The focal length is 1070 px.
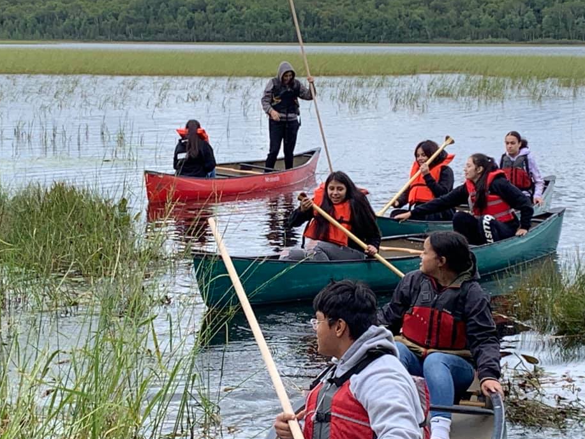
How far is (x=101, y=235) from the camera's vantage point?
8.67 meters

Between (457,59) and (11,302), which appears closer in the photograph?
(11,302)

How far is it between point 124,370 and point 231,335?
8.22 ft

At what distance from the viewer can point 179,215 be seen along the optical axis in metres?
12.9

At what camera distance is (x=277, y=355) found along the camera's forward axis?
7.54m

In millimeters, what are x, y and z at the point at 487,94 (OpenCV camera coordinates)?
(5595, -3586, 30847)

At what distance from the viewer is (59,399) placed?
635cm

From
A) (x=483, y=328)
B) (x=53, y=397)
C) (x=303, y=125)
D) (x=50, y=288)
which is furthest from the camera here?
(x=303, y=125)

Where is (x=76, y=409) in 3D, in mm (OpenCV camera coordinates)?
(-929, 818, 4630)

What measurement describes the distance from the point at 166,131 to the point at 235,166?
785cm

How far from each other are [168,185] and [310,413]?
9.32m

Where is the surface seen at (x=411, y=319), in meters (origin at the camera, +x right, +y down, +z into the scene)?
(0.62, 0.52, 5.60)

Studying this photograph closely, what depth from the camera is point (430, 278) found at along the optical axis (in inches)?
218

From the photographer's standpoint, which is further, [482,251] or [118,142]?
[118,142]

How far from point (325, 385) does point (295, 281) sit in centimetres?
471

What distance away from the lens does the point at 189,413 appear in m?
6.23

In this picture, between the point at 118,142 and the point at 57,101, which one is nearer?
the point at 118,142

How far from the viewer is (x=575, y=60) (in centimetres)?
4569

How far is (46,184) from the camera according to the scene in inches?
586

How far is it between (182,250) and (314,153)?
7183 mm

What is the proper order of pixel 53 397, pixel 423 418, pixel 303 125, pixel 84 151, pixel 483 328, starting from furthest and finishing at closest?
1. pixel 303 125
2. pixel 84 151
3. pixel 483 328
4. pixel 53 397
5. pixel 423 418

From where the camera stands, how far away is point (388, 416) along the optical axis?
355 centimetres

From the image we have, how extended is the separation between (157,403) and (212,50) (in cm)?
5817
